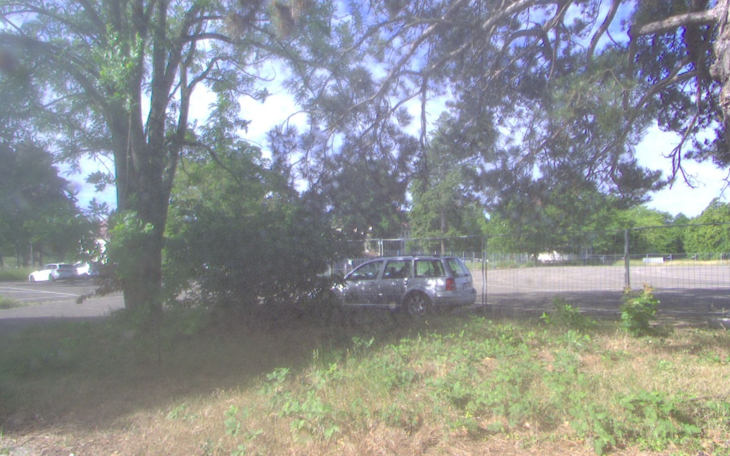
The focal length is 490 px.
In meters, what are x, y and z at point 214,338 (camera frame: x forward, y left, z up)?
(8.21, 2.51, -1.78)

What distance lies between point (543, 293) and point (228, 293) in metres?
14.3

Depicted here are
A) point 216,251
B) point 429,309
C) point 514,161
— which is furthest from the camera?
point 514,161

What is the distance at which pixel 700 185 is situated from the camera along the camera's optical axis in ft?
31.6

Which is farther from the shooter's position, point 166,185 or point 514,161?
point 514,161

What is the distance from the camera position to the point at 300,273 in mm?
8664

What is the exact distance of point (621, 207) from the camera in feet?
39.8

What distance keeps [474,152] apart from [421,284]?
3291mm

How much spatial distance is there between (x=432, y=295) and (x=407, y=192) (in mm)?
2360

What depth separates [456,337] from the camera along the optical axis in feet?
20.5

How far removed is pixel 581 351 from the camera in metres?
6.06

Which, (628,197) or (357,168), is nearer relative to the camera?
(357,168)

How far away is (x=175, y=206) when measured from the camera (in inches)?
300

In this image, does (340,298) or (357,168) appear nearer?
(357,168)

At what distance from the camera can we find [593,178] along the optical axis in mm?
11767

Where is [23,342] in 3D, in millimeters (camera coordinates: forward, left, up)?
(8070, 5546, -1788)

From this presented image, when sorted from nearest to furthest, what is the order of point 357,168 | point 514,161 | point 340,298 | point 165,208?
point 357,168 < point 165,208 < point 340,298 < point 514,161

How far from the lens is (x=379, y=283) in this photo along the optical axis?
11.7m

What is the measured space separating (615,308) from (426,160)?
779 cm

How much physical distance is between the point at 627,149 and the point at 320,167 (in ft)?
24.2

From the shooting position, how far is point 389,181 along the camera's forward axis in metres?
9.02

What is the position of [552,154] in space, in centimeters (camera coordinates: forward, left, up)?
(1262, -478, 180)

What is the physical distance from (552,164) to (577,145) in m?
1.75
